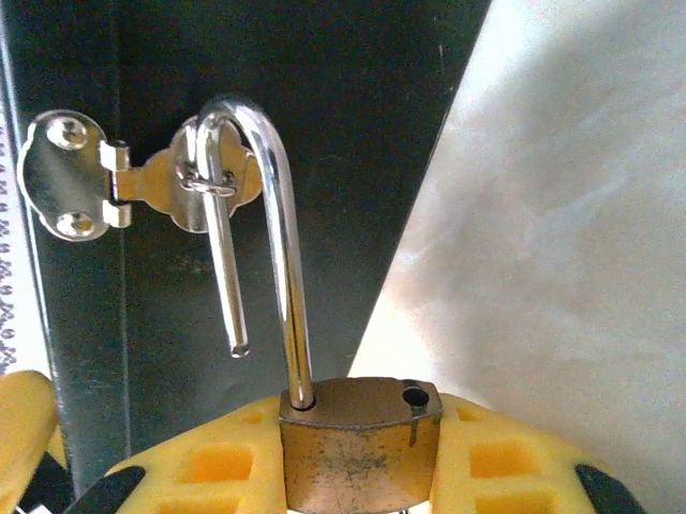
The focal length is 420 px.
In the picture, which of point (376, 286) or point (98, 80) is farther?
point (376, 286)

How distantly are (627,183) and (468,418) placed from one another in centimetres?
5.0

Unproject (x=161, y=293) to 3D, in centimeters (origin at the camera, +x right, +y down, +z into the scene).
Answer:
(-4.2, 0.8, 9.8)

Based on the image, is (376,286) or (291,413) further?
(376,286)

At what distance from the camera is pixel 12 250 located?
0.59 metres

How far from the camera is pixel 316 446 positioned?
7.5cm

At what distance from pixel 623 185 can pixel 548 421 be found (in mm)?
49

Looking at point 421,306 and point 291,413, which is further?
point 421,306

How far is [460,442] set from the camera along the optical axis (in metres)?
0.07

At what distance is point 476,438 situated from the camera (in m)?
0.07

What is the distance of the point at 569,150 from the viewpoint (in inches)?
3.07

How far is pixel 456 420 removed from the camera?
0.08m

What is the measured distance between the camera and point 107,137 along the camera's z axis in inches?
2.89

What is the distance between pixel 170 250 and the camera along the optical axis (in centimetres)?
9.2

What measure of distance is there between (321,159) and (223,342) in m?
0.06

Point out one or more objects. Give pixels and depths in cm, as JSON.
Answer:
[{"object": "silver hasp", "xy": [75, 177], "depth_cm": 7.3}, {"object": "small brass padlock", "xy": [359, 446], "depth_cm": 7.4}]

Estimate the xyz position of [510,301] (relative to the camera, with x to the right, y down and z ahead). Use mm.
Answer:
(37, 9, 92)

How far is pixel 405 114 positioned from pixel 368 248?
1.47 inches
